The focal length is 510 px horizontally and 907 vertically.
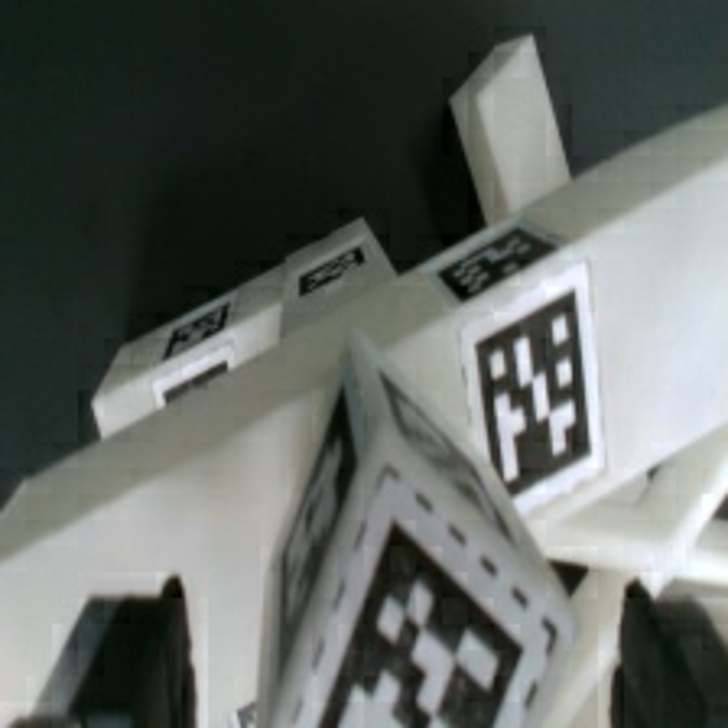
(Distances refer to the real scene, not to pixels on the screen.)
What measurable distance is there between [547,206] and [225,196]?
0.111 m

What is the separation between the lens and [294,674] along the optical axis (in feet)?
0.207

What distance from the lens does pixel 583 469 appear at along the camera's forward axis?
0.104 m

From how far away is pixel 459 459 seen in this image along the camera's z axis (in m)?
0.079

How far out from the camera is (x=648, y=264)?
0.100 m

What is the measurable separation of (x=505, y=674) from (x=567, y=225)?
0.061m

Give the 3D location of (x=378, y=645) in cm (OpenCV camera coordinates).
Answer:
(0.1, 2.0, 6.3)

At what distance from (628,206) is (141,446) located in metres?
0.103

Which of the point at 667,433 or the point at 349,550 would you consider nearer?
the point at 349,550

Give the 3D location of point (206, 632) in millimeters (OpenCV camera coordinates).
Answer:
(-33, 31, 103)

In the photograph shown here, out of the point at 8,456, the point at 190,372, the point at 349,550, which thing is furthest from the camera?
the point at 8,456

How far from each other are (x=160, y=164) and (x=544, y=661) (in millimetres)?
157

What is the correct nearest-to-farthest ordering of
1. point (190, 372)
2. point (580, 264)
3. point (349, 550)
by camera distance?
point (349, 550)
point (580, 264)
point (190, 372)

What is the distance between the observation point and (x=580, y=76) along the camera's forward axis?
0.634 ft

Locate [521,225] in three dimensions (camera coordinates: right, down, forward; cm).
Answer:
(3.5, -1.7, 11.7)

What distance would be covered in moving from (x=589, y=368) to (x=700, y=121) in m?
0.047

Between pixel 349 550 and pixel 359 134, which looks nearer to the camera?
pixel 349 550

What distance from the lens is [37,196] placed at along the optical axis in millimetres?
173

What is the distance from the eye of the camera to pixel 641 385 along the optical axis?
0.103 meters

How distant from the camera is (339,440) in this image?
75mm

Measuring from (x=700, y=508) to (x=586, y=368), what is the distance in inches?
1.79

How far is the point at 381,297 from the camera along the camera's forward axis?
0.385 feet

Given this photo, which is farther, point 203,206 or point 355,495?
point 203,206
